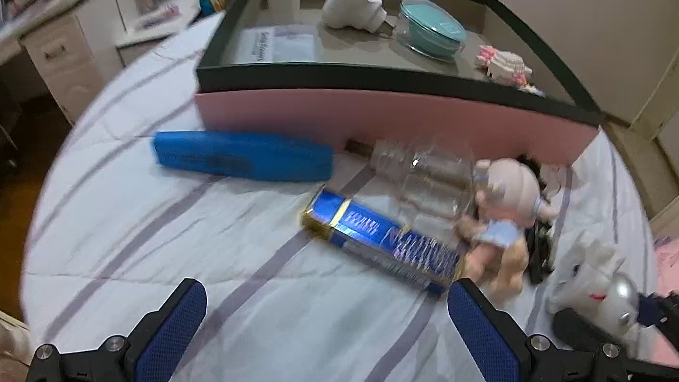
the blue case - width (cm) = 2.5
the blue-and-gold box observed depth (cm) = 13.0
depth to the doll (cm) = 13.4
